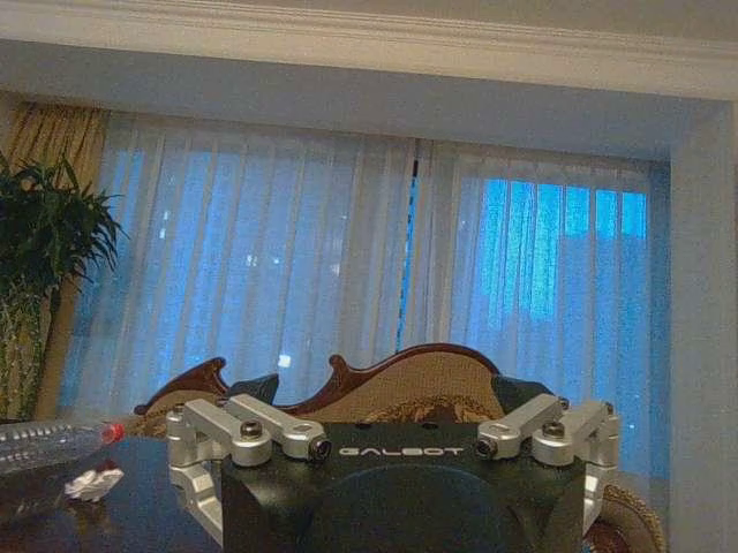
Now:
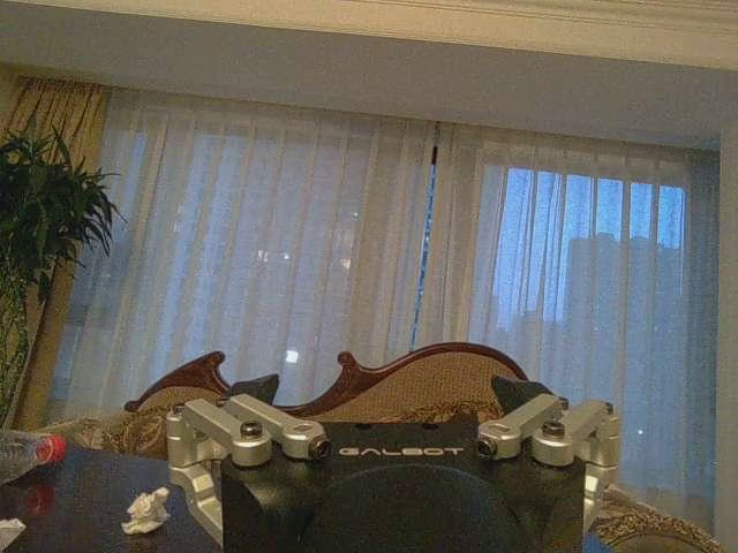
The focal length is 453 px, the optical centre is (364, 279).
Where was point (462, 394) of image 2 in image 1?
[442, 390]
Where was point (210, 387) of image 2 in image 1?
[213, 390]
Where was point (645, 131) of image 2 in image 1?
[605, 145]
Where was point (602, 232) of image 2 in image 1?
[571, 236]
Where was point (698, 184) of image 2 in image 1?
[657, 191]
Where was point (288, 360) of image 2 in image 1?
[283, 362]
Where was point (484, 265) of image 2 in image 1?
[464, 270]
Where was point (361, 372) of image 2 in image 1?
[351, 373]
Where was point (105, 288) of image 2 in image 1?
[109, 300]
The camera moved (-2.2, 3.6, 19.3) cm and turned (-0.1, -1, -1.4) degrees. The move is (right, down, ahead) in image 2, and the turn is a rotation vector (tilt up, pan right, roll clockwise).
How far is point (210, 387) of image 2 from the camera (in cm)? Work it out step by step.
Same point in image 1: (213, 390)
Lens distortion: small
With the camera's turn undone = (213, 390) rotated by (0.1, 1, 1.4) degrees = (219, 385)
Parallax in x = 219 - 210 = 9 px, too small to triangulate
Depth ~ 192.1 cm
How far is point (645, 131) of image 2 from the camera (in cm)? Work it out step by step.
Same point in image 1: (605, 145)
Lens distortion: small
With the camera's turn undone = (605, 145) rotated by (0.1, 1, 1.4) degrees = (619, 149)
Parallax in x = 619 - 645 = -26 px
Pixels from centre = 619 - 364 = 255 px
Depth = (focal length * move right - pixels from centre * move ahead) / parallax = (453 * (-2.2) - 255 * 19.3) / (-26) = (-996.6 - 4921.5) / (-26) = -5918.1 / (-26) = 227.6 cm
